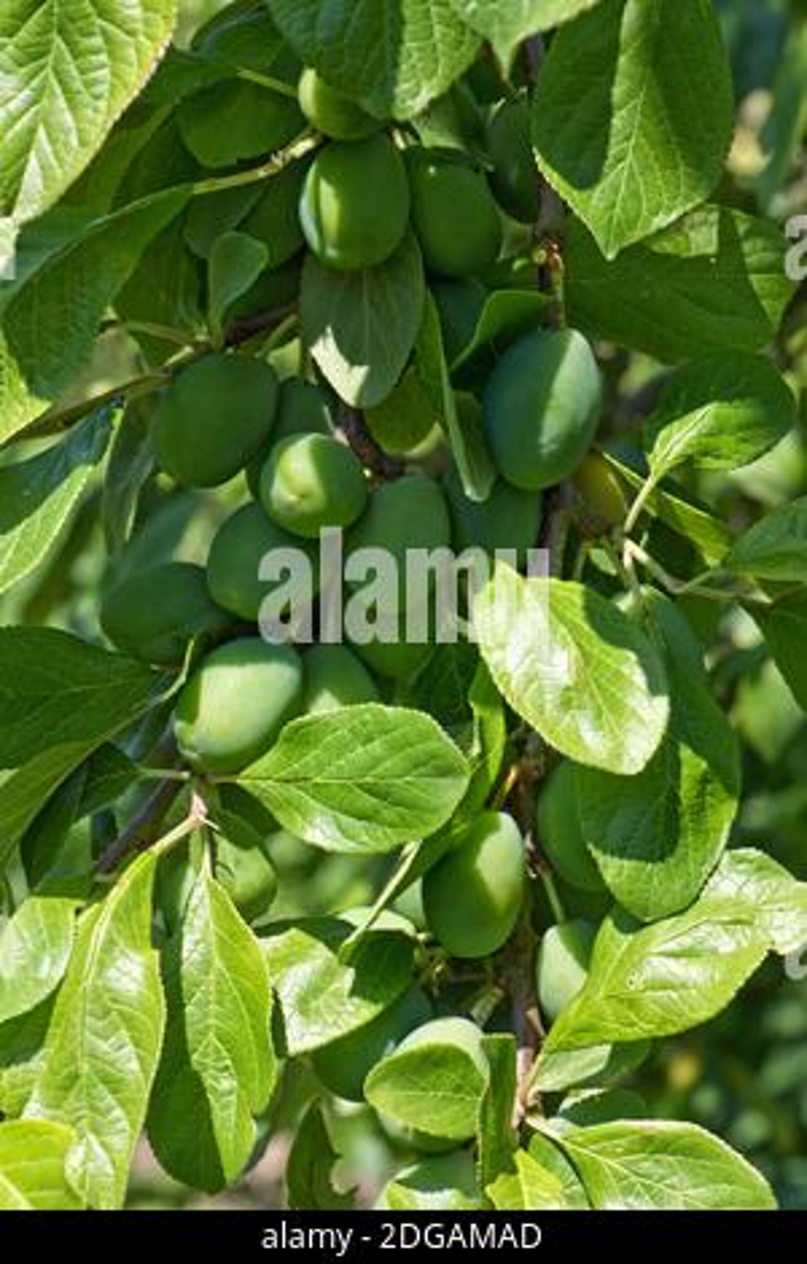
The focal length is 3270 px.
The small green fruit near (542,407) lies at roughly 79.9 centimetres from the camera.
distance from the small green fruit near (542,407) to the leaf near (106,1039) is roughly 18.5 centimetres
As far as I can tell, the leaf near (106,1039) is 76.4 centimetres from the camera.
In this image, the depth of the green plum near (477,888) is roughly 80.3 centimetres.
Measured from the camera, the surface at (515,316) is 81.1 centimetres away.
The range from the camera to the surface at (509,375) is 80.6 centimetres.
The depth of the surface at (426,165) is 82.4 centimetres.
Taking depth into account, the surface at (426,165) and the green plum near (477,888) are 18.2 centimetres apart.
